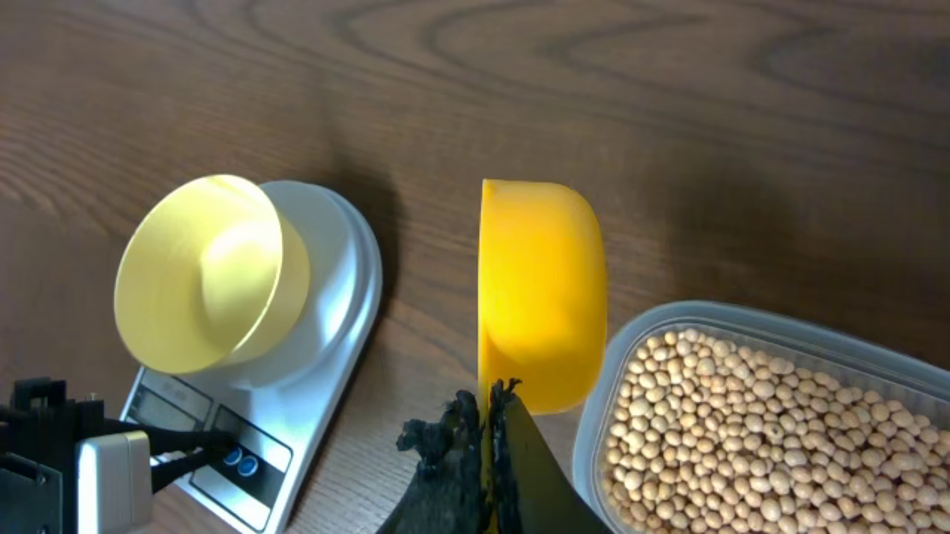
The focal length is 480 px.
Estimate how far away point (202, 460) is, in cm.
28.7
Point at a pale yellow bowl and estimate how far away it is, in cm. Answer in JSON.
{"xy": [213, 281], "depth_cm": 32.4}
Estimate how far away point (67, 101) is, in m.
0.494
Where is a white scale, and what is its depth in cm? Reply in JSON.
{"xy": [264, 399], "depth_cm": 30.7}
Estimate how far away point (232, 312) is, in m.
0.313
